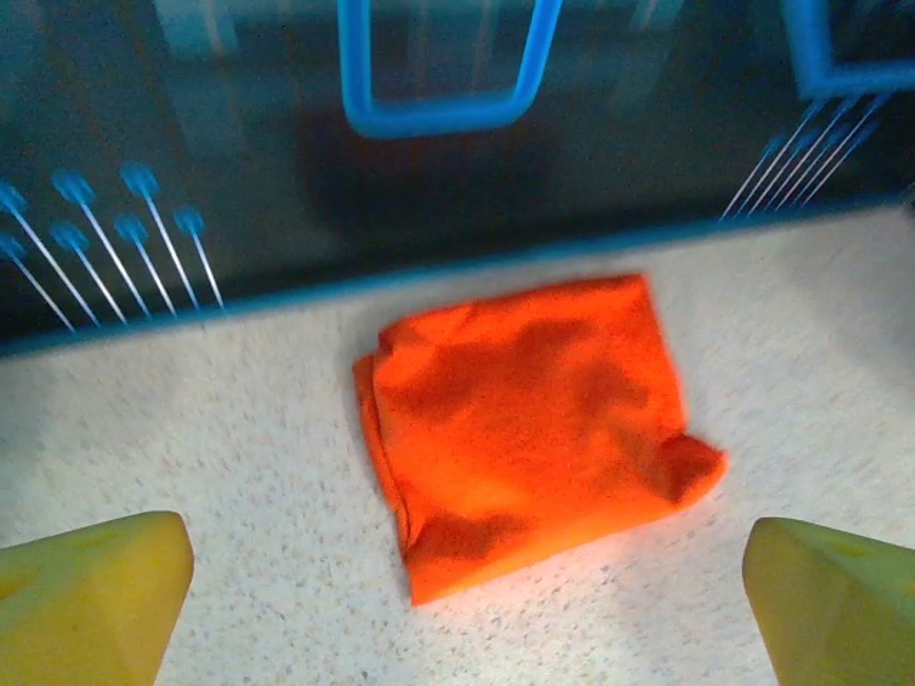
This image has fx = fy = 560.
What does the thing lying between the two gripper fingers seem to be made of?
It seems to be made of soft fabric.
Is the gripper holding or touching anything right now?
No, the gripper's fingers are open and don't appear to be holding or touching anything.
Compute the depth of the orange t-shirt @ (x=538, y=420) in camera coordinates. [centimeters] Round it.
38cm
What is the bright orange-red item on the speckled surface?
A folded piece of cloth
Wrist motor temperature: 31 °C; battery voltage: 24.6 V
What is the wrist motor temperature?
The wrist motor temperature is 31 °C.
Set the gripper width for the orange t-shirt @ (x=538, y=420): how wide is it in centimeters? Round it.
24cm
